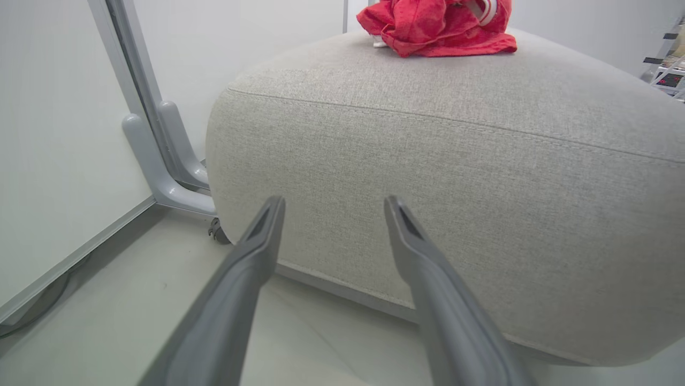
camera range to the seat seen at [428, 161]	219 millimeters
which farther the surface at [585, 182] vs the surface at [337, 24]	the surface at [337, 24]
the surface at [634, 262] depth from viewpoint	189 millimeters
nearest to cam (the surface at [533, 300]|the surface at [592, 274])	the surface at [592, 274]
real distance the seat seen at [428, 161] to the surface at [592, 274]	161 millimeters
